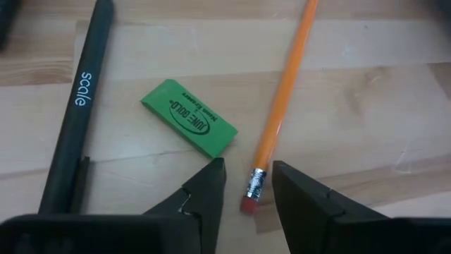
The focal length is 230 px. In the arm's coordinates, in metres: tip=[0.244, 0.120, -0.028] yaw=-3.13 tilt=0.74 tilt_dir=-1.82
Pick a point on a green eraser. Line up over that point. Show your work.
Green eraser: pixel (188, 127)
Going straight down, the gripper lands at: (247, 167)
Gap right in the picture ≈ -0.029 m
Gap up in the picture ≈ 0.014 m
Picture right, in the arm's axes = (cos(yaw), sin(yaw)) = (cos(-3.13), sin(-3.13)) = (-1.000, -0.012)
Picture up, in the arm's axes = (-sin(yaw), cos(yaw)) = (0.012, -1.000)
Move = gap right × picture right + gap up × picture up = -0.029 × (-1.000, -0.012) + 0.014 × (0.012, -1.000) = (0.029, -0.014) m
New position = tip + move = (0.244, 0.120) + (0.029, -0.014) = (0.273, 0.106) m
Length of the move = √(0.029² + (-0.014)²) = 0.032 m
Lined up already (within 0.02 m)? 0.032 ≥ 0.02, so no
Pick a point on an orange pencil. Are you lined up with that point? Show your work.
Orange pencil: pixel (282, 106)
Going straight down, the gripper lands at: (247, 167)
Gap right in the picture ≈ 0.017 m
Gap up in the picture ≈ 0.030 m
Picture right, in the arm's axes = (cos(yaw), sin(yaw)) = (cos(-3.13), sin(-3.13)) = (-1.000, -0.012)
Picture up, in the arm's axes = (-sin(yaw), cos(yaw)) = (0.012, -1.000)
Move = gap right × picture right + gap up × picture up = 0.017 × (-1.000, -0.012) + 0.030 × (0.012, -1.000) = (-0.017, -0.030) m
New position = tip + move = (0.244, 0.120) + (-0.017, -0.030) = (0.227, 0.090) m
Length of the move = √((-0.017)² + (-0.030)²) = 0.034 m
Lined up (within 0.02 m)? 0.034 ≥ 0.02, so no
